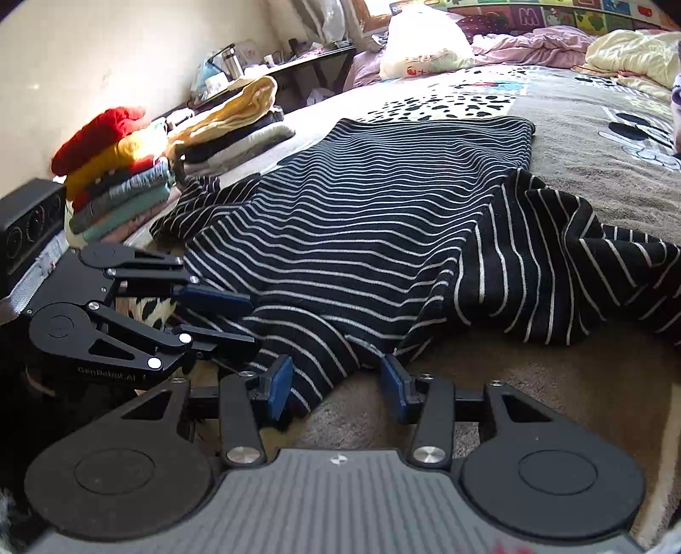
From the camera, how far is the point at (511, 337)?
144mm
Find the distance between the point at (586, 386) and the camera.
109mm
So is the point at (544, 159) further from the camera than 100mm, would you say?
yes
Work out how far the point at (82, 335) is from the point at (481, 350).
210mm
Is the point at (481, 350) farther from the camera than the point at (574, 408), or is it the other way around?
the point at (481, 350)
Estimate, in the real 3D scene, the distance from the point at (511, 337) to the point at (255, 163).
516mm
